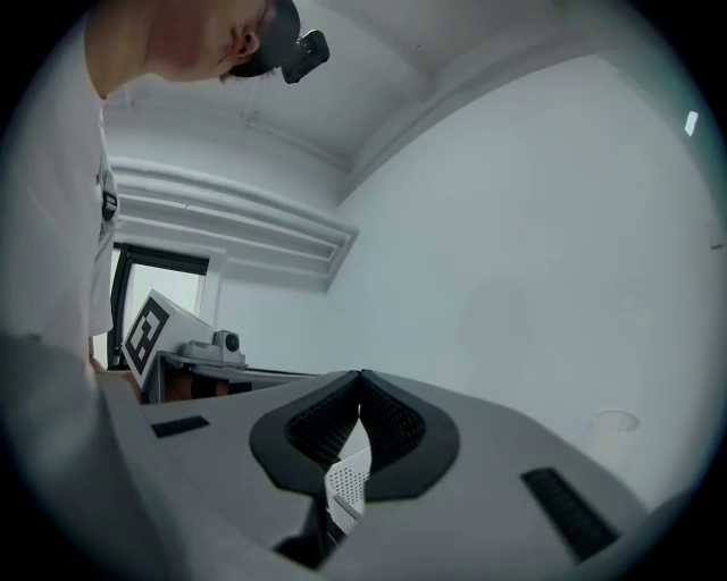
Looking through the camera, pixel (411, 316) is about 84.8 cm away.
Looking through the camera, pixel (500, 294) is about 53.6 cm away.
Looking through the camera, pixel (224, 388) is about 8.5 cm away.
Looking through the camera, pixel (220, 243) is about 109.2 cm away.
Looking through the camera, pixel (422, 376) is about 74.8 cm away.
